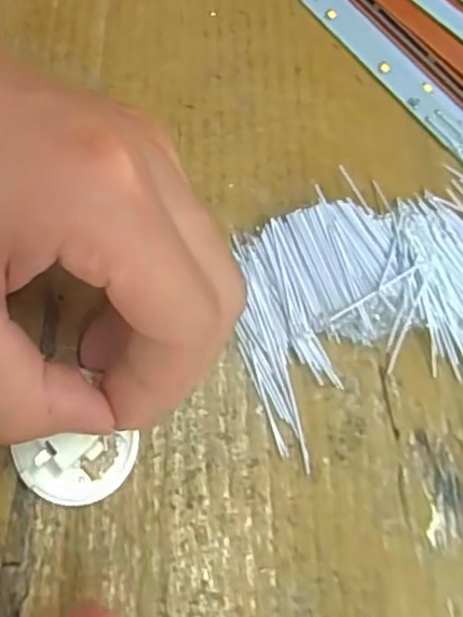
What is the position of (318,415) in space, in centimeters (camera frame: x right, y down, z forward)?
(2.6, 3.2, 23.4)

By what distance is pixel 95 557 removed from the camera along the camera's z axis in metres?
0.208

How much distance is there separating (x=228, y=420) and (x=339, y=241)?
7.1 cm

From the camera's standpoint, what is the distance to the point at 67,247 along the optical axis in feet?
0.468

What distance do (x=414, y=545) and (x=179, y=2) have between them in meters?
0.217

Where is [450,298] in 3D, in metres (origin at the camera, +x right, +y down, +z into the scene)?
(0.074, -0.006, 0.247)

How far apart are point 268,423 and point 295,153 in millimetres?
102

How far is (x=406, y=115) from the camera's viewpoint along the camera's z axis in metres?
0.274

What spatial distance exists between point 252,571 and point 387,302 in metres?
0.092

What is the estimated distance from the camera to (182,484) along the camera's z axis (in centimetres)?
21.8

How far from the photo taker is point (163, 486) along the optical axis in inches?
8.54

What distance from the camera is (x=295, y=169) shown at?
0.846ft

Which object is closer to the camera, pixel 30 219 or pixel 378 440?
pixel 30 219

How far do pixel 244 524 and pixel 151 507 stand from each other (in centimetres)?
2.8

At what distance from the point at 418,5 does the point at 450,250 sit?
4.30 inches

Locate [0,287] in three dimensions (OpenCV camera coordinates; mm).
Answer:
(-58, -5, 161)

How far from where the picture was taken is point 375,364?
24.2 cm

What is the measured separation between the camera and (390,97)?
27.5cm

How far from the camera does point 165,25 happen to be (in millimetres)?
263
